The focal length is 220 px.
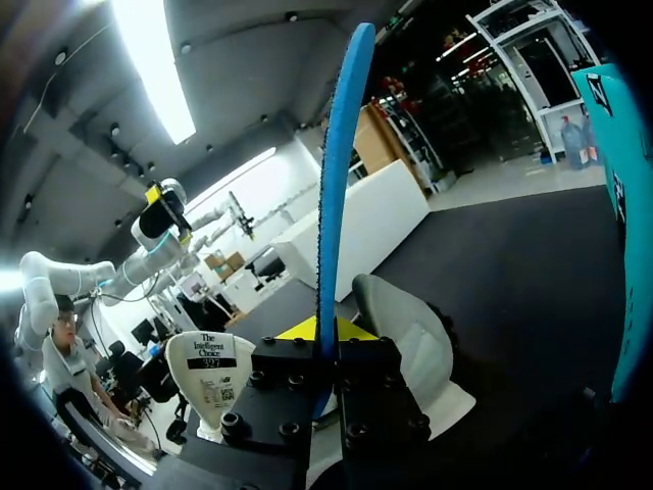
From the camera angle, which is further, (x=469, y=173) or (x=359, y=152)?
(x=359, y=152)

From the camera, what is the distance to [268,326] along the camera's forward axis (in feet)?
1.563

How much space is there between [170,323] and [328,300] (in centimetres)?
235.3

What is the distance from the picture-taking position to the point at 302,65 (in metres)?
3.026

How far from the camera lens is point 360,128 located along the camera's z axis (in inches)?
124.42

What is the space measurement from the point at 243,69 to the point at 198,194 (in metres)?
2.820

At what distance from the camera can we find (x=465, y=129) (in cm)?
292.2

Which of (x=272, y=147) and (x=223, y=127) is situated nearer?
(x=223, y=127)

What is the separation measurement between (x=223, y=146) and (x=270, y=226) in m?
2.250

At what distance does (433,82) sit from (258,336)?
174.05 inches

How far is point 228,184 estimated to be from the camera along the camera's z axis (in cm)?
430.5

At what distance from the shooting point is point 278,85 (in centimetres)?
332.0

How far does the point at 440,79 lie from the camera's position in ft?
8.688

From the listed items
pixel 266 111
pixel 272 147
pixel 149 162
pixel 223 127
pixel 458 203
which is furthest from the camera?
pixel 272 147

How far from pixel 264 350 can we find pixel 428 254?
0.313 meters

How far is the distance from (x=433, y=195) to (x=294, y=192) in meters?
2.948

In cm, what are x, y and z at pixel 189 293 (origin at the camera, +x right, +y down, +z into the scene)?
(-282.7, 107.0, 365.7)

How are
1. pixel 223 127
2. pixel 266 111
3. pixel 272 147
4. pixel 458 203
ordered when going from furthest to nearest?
pixel 272 147
pixel 266 111
pixel 223 127
pixel 458 203

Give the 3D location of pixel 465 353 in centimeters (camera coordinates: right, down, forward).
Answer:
(11.8, 9.7, 13.9)

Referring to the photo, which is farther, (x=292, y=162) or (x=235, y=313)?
(x=292, y=162)

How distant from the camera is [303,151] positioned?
486.2 centimetres

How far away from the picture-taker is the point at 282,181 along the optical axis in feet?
15.295

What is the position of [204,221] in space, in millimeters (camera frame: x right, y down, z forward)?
(-919, -148, 1420)
